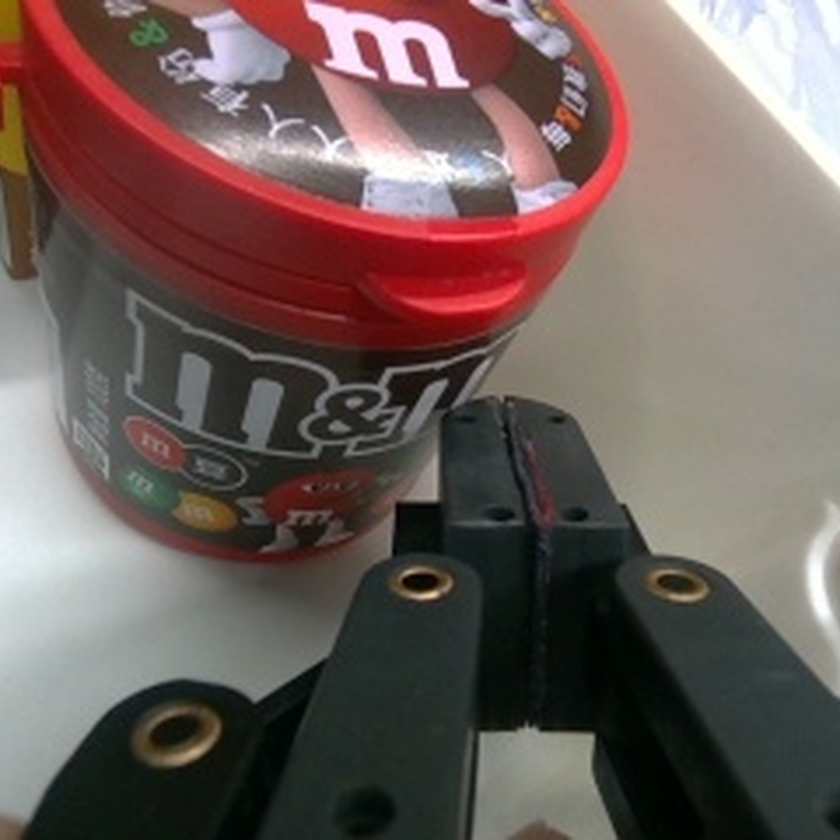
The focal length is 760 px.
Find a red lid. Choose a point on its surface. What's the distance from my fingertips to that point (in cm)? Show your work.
Where the fingertips would meet: at (492, 471), depth ≈ 11.4 cm
Red lid: at (351, 148), depth ≈ 6.6 cm
Ahead = object depth - fingertip depth = 6.6 - 11.4 = -4.8 cm
Right of the fingertips ≈ -1.6 cm
Down from the fingertips ≈ -3.1 cm
Distance = sqrt(ahead^2 + right^2 + down^2) = sqrt((-4.8)^2 + (-1.6)^2 + (-3.1)^2) = 5.9 cm
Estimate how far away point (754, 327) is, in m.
0.094
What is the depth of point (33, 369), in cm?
12.6
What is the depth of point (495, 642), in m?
0.076
